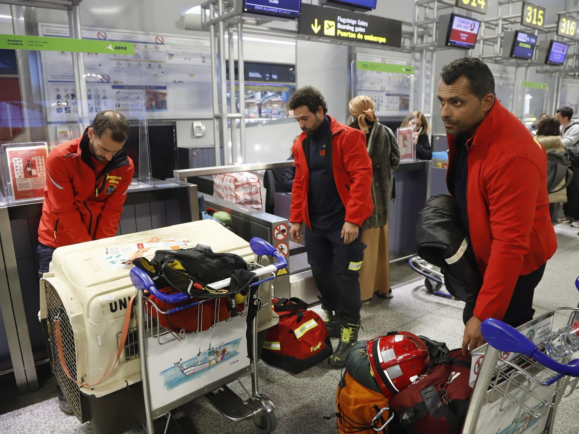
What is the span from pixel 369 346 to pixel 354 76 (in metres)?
5.35

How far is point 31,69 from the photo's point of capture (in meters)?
2.72

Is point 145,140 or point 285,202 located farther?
point 285,202

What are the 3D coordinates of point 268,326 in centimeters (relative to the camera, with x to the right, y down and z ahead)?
(-10, 52, 207)

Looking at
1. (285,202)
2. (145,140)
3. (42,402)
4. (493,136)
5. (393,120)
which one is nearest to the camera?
(493,136)

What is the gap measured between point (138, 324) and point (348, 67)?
238 inches

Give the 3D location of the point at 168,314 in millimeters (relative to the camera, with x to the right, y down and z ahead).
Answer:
(-437, 353, 1560)

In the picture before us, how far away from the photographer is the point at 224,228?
6.96 ft

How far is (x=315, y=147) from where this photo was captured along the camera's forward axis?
272cm

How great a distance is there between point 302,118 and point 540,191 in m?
1.48

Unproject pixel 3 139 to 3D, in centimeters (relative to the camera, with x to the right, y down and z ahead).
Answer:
(-172, -47, 261)

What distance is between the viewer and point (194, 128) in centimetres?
628

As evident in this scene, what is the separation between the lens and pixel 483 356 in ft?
4.24

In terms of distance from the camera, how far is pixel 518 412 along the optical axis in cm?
132

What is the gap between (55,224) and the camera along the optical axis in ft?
7.68

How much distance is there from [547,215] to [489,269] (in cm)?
33

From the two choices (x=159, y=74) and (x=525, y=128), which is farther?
(x=159, y=74)

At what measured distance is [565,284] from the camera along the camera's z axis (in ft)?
13.7

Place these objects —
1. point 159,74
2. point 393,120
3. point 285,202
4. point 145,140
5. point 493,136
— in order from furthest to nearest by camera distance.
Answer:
point 393,120
point 159,74
point 285,202
point 145,140
point 493,136

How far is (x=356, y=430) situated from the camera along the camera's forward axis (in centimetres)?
189

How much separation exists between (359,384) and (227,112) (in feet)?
13.2

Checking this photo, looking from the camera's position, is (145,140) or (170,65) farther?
(170,65)

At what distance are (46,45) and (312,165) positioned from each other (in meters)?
1.78
